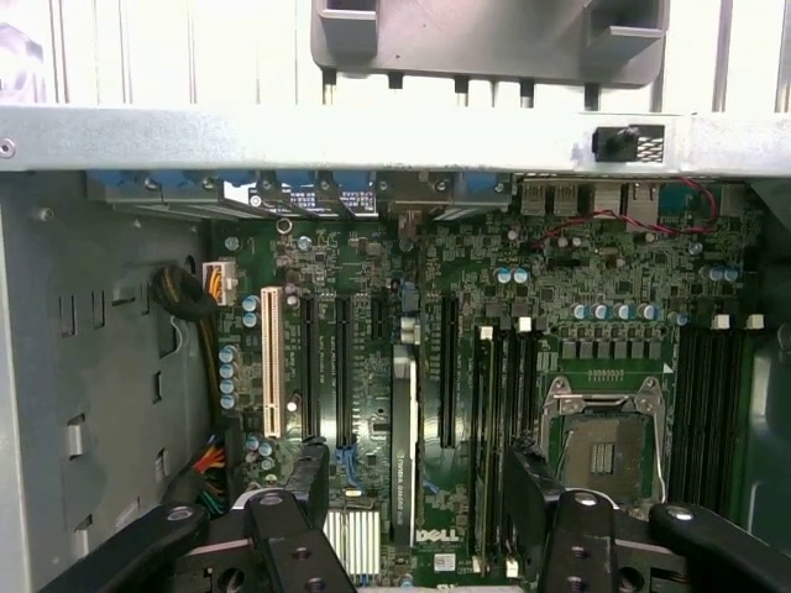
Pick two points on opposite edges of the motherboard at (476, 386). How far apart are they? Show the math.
Real size ≈ 30.4 cm
Edges: (238, 418), (746, 352)
Size in pixels = sqrt((746 - 238)^2 + (418 - 352)^2) = 512 px
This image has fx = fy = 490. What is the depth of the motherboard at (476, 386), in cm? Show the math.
Distance = focal length * real size / size in pixels = 490 * 30.4 / 512 = 29.1 cm
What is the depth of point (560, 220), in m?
0.279
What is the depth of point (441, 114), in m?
0.128
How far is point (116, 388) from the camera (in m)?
0.193
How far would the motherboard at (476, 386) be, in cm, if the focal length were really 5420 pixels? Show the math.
Distance = focal length * real size / size in pixels = 5420 * 30.4 / 512 = 321.8 cm
